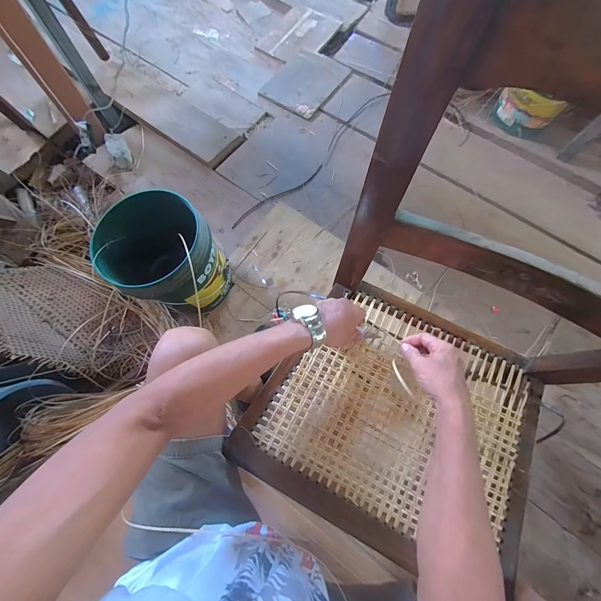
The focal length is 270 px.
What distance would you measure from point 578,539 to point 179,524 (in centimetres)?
108.6

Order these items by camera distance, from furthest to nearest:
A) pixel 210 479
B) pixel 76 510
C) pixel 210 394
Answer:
pixel 210 479
pixel 210 394
pixel 76 510

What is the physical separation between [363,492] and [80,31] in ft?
6.29

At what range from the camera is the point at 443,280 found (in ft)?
3.33

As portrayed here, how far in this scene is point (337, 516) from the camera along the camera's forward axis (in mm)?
429

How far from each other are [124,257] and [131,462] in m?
0.70

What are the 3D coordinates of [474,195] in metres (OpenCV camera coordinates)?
(0.701, -0.422, 1.090)

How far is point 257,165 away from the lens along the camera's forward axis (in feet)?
3.77

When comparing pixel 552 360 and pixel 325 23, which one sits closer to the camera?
pixel 552 360

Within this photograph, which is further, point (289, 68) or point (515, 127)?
point (289, 68)

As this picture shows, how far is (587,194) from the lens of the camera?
1113 mm

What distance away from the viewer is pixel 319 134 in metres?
1.22

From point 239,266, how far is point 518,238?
1057 millimetres

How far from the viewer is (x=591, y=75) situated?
177mm

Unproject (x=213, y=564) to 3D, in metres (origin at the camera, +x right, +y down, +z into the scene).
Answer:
(-0.104, 0.316, 0.324)

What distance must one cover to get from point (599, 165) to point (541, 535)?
4.628 ft

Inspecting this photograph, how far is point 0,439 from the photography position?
598 millimetres

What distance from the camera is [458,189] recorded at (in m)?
1.11

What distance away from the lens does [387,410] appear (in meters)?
0.47

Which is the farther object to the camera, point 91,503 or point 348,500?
point 348,500

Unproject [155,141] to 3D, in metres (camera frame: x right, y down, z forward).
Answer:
(-0.625, -0.686, 1.167)

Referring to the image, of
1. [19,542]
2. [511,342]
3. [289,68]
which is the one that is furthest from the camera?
[289,68]

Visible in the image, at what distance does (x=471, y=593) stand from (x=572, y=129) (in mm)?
1539
